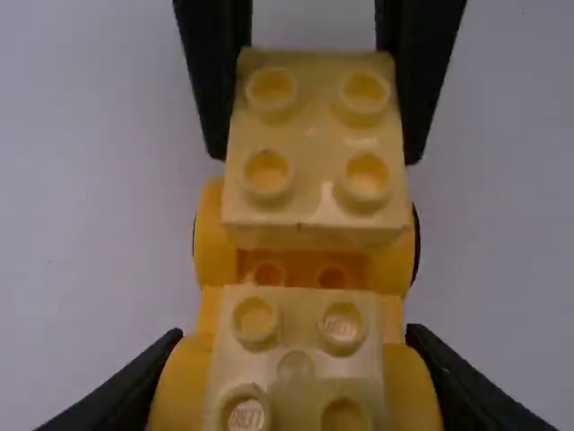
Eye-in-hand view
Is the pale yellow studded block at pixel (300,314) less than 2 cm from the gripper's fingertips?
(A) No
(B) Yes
A
